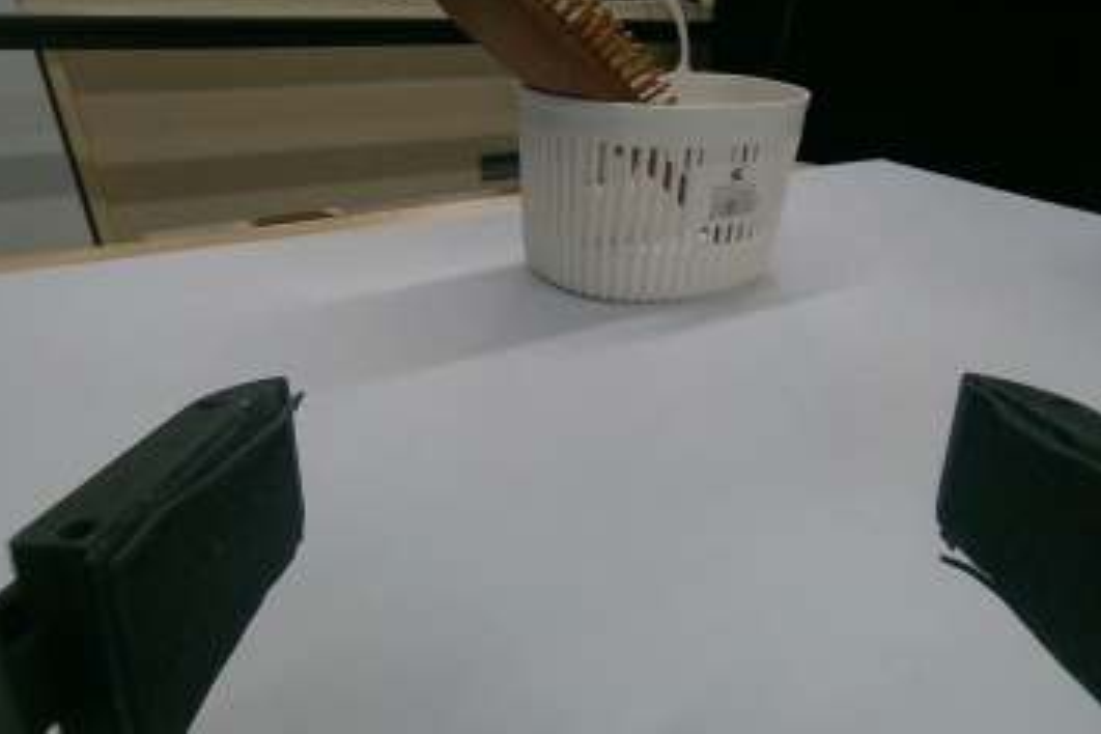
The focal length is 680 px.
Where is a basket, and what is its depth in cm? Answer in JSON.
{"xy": [651, 178], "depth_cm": 32.0}
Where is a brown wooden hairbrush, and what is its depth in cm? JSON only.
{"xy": [552, 29], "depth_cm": 28.2}
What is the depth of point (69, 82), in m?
1.15
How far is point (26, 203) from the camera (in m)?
1.18
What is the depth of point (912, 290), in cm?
38.7
